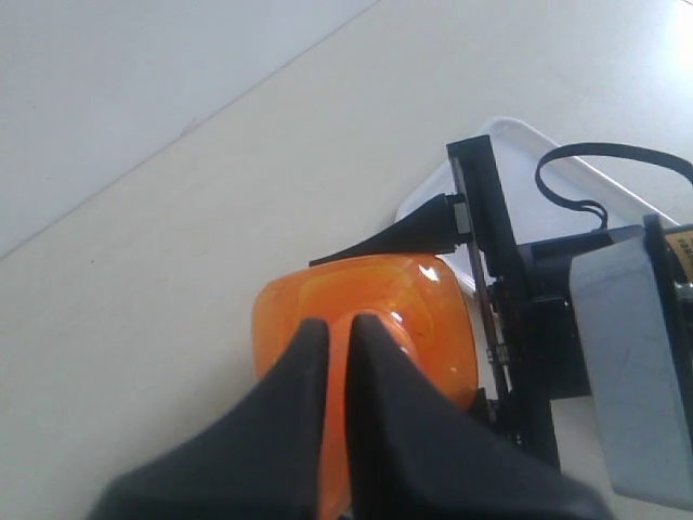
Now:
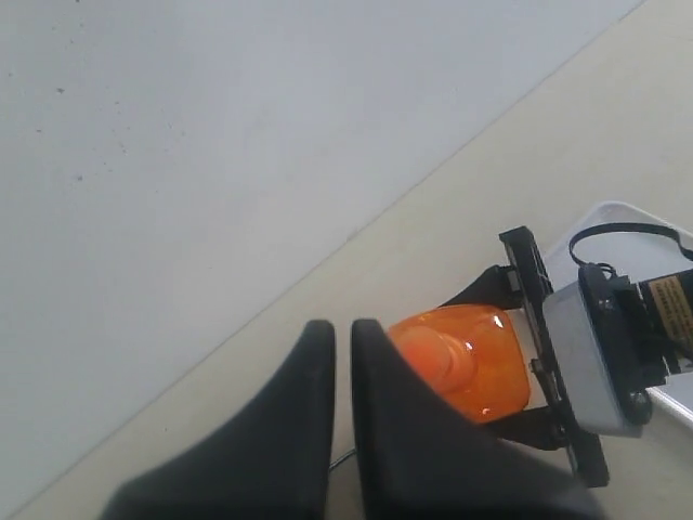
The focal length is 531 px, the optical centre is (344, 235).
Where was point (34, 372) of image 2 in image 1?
out of view
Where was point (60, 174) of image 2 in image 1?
out of view
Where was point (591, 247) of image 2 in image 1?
hidden
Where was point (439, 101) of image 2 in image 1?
out of view
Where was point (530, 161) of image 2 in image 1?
[417, 58]
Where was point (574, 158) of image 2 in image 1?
[466, 61]
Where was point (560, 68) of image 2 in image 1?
out of view
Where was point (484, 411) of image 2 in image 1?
hidden
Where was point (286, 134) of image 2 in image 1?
out of view
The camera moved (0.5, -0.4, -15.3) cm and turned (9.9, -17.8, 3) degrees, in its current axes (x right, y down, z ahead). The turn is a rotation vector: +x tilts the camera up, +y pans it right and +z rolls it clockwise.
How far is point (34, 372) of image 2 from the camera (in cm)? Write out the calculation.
Same point in image 1: out of view, so can't triangulate
Depth by eye: about 48.1 cm
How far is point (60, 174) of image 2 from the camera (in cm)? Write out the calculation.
Same point in image 1: out of view, so can't triangulate
Depth by eye: about 42.0 cm
